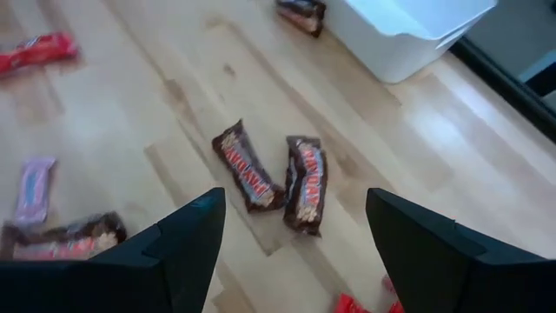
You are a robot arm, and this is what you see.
- claw tip to the pink candy @ column 31, row 209 distance: 0.261 m
- nearer to end effector the brown PayDay bar @ column 261, row 191 vs the red candy @ column 53, row 47: the brown PayDay bar
